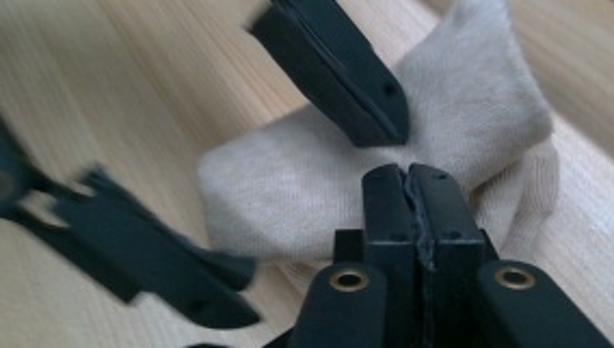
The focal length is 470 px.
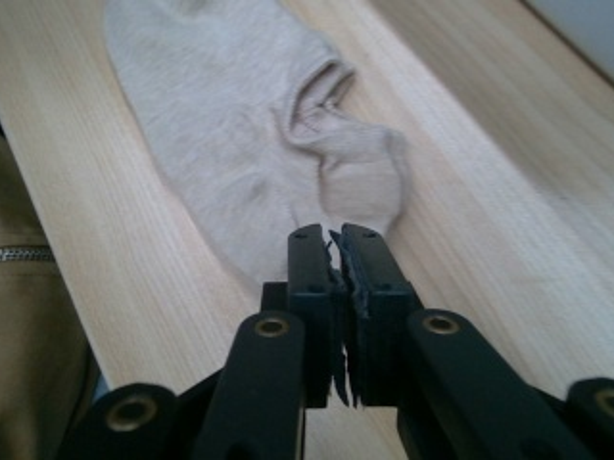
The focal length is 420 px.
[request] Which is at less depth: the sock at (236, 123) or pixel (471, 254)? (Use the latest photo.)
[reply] pixel (471, 254)
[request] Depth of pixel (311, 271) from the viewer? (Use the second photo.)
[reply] 7.6 cm
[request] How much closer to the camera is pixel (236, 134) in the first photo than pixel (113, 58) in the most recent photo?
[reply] 4.0 cm
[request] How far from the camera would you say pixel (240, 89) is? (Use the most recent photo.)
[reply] 17.9 cm
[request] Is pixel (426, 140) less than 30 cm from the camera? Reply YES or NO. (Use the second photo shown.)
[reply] YES
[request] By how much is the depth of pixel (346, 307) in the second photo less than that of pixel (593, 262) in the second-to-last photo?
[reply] 3.7 cm
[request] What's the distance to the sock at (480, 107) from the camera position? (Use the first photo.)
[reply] 8.6 cm
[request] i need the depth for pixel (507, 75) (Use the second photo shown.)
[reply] 16.3 cm
